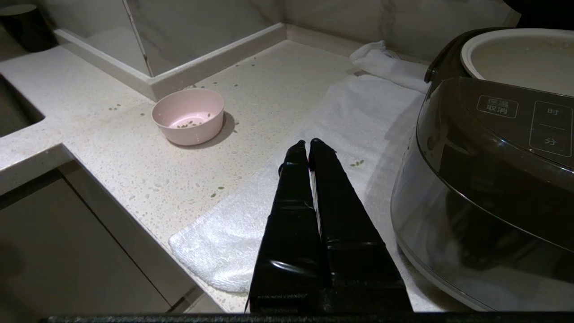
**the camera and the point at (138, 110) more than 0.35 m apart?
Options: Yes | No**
Yes

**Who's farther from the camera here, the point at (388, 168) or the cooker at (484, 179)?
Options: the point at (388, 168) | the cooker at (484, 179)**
the point at (388, 168)

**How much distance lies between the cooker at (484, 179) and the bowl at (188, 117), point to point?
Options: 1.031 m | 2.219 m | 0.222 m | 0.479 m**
0.479 m

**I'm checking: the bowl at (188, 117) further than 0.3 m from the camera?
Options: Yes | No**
Yes

